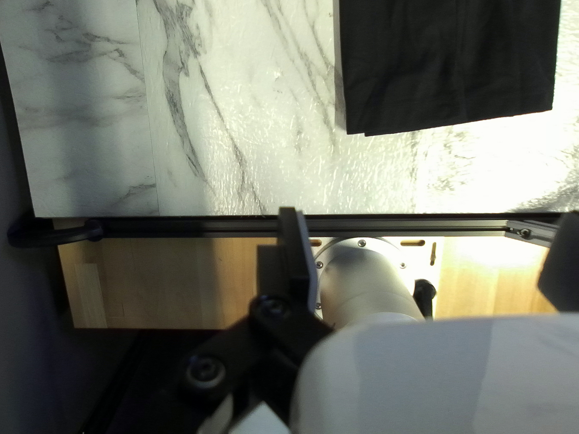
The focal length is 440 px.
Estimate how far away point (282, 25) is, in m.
0.440
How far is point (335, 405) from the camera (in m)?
0.065
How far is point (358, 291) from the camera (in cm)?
40.1
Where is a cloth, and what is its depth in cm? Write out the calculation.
Position in the image: (450, 59)
Edges: (342, 67), (555, 67)
Apparent span = 555 - 342 = 213 px
Real span: about 20.2 cm
Depth = focal length * real span / apparent span = 440 * 20.2 / 213 = 41.7 cm
